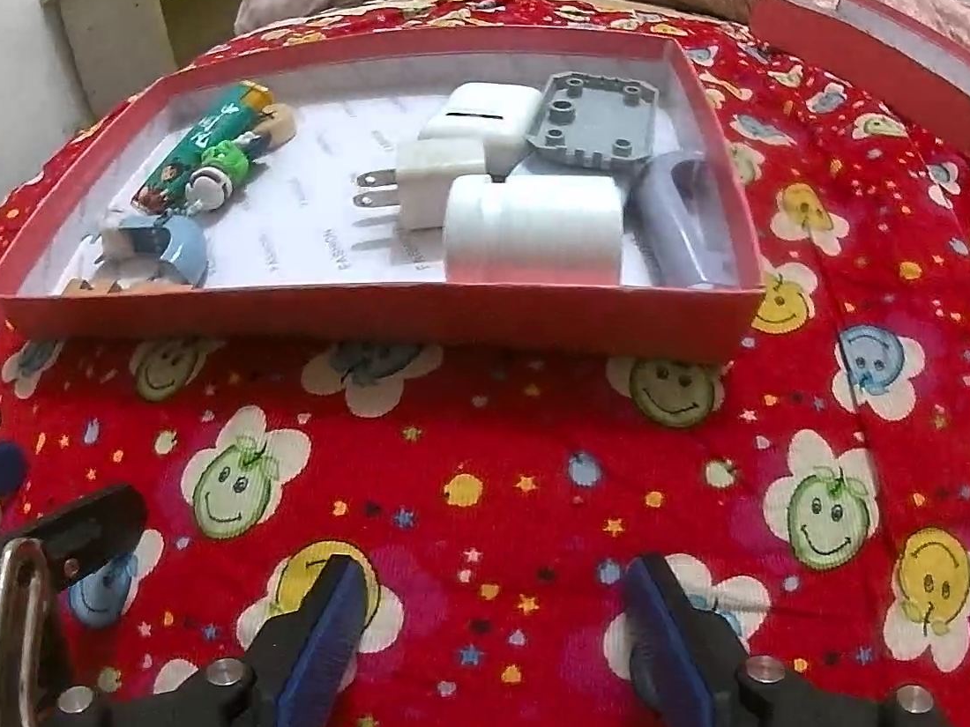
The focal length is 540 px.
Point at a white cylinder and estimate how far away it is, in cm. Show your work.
Location: (554, 232)
Endpoints: (444, 227), (622, 230)
Apparent size = sqrt((622 - 444)**2 + (230 - 227)**2) = 178 px
Real size ~ 4.3 cm
Depth = focal length * real size / apparent size = 540 * 4.3 / 178 = 13.0 cm
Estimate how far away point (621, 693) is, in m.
0.11
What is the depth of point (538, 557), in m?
0.12
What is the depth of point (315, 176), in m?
0.20
